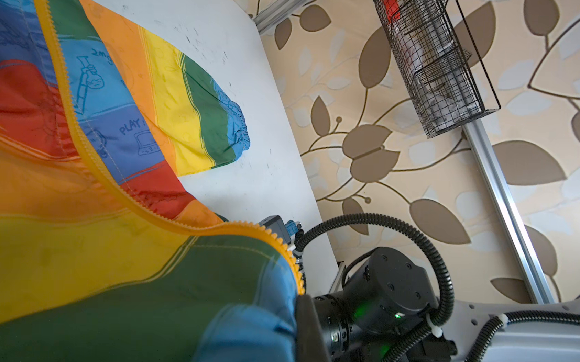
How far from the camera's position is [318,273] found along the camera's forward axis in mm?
496

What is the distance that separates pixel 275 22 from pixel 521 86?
0.654 meters

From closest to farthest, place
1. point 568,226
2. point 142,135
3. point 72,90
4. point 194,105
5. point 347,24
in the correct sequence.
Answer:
point 72,90 < point 142,135 < point 194,105 < point 568,226 < point 347,24

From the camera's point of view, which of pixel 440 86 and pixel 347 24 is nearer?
pixel 440 86

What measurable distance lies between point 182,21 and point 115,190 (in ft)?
1.020

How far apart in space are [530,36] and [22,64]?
79.9 cm

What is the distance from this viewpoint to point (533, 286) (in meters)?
0.482

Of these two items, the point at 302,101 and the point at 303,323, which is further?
the point at 302,101

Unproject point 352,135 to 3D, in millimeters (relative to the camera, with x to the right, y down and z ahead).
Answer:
(178, -121, 650)

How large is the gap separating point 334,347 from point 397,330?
64 millimetres

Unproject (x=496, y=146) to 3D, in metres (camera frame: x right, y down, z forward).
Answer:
(0.475, -0.074, 0.513)

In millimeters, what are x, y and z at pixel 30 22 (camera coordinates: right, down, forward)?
(-179, -102, 162)

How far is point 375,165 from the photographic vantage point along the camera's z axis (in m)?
0.629

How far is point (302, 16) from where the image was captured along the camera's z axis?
686 mm

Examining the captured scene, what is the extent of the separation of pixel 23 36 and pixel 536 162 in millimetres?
791

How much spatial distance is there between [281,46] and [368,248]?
2.075ft

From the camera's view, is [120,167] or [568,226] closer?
[120,167]

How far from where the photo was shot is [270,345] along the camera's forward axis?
0.222 feet

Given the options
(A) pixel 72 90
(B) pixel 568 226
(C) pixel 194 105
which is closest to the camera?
(A) pixel 72 90

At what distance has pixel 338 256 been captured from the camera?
27.16 inches

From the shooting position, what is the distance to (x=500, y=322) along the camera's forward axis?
250 mm

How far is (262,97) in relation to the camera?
54.3cm

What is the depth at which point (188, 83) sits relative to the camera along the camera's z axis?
1.056 ft
